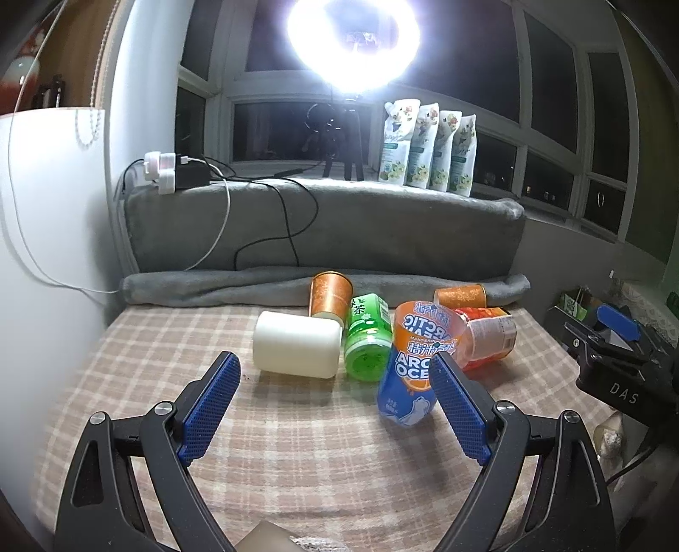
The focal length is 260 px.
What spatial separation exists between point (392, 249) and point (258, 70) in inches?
41.67

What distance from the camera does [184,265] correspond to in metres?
0.438

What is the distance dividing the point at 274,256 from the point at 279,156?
33.66 inches

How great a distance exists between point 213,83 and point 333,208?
0.977 meters

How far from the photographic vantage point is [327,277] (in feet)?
1.317

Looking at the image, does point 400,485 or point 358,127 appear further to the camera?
point 358,127

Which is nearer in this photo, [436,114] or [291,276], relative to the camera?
[291,276]

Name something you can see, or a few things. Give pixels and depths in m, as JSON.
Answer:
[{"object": "white cup", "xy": [297, 350], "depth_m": 0.273}, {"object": "green cup", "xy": [367, 340], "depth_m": 0.288}, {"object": "red labelled cup", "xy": [488, 336], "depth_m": 0.282}, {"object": "orange cup", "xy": [330, 295], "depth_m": 0.373}, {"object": "power strip", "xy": [170, 174], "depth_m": 0.350}, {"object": "rolled grey blanket", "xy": [255, 289], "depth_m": 0.426}]

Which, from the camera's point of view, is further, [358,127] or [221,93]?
[221,93]

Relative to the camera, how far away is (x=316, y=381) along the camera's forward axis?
0.988ft

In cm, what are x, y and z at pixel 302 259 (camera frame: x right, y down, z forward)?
(-5.7, -3.9, 45.6)

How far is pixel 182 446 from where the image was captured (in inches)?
2.24

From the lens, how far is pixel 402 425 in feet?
0.803

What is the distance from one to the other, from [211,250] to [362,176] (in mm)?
324

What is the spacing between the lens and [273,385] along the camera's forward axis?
290mm

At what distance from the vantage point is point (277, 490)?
0.566ft

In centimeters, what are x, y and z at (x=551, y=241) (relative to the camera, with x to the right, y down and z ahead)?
(55.1, -10.2, 48.9)

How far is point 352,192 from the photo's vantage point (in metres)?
0.416
